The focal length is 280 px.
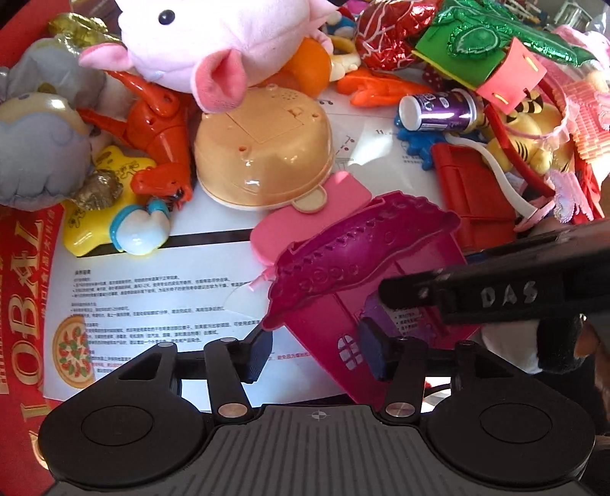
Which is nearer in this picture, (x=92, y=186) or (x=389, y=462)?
(x=389, y=462)

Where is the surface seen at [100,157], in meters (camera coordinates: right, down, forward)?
(-0.184, -0.087, 0.179)

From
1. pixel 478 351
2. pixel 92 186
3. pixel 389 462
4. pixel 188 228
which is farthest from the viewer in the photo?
pixel 188 228

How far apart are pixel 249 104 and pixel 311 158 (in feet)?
0.21

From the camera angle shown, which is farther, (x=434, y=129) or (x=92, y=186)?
(x=434, y=129)

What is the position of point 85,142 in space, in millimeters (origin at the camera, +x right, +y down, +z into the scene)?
(-169, -85, 143)

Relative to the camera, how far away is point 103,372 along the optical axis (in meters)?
0.15

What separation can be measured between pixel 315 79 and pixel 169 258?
0.671ft

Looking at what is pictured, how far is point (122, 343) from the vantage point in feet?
0.53

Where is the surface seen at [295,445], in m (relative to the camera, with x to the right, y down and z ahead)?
(-0.004, 0.039, 0.050)

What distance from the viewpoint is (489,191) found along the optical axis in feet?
0.77

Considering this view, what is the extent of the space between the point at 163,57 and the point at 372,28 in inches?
8.75

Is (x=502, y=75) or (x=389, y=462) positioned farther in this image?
(x=502, y=75)

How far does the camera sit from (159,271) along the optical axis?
185mm

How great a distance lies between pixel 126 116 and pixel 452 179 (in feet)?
1.00

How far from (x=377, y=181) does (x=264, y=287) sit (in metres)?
0.14

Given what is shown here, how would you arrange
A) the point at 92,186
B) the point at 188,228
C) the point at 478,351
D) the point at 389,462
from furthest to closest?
the point at 188,228, the point at 92,186, the point at 478,351, the point at 389,462

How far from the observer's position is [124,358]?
0.16 meters

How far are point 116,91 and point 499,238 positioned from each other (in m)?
0.37

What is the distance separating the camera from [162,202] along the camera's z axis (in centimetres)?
18.6

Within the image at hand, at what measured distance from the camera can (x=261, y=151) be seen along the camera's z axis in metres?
0.17

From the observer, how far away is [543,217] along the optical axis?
0.618ft

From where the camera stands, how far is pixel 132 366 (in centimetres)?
7.2
